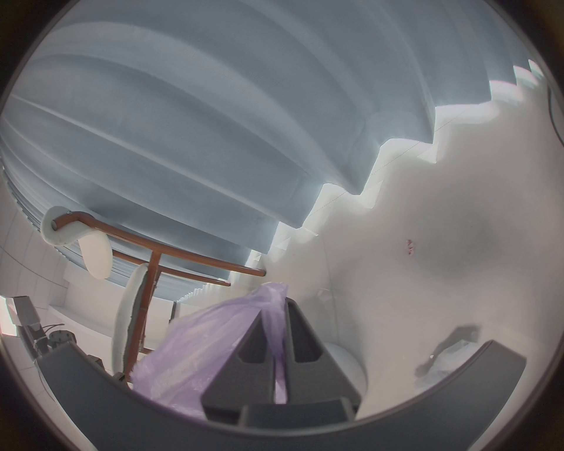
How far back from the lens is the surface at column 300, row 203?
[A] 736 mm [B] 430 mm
B

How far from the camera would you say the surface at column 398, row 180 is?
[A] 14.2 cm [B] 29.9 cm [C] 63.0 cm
B

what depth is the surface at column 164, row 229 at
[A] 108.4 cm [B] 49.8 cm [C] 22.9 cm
B

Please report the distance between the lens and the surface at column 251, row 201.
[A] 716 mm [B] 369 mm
B

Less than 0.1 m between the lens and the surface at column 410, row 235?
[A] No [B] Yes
A

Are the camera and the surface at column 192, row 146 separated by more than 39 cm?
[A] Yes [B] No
B

